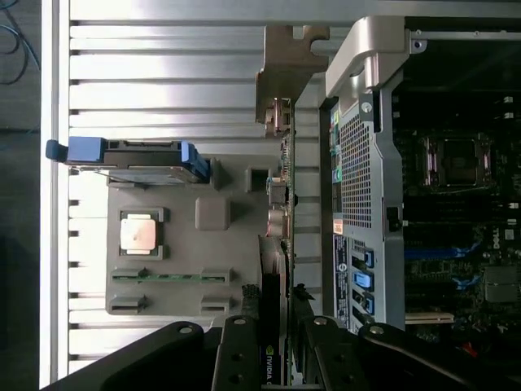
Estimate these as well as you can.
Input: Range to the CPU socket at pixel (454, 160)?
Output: 41.1 cm
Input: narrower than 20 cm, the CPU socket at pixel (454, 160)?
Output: Yes
